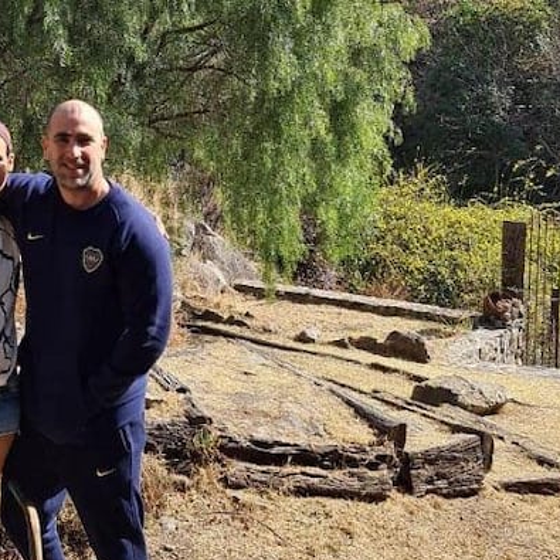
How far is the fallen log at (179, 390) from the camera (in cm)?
547.1
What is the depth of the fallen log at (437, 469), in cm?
546.9
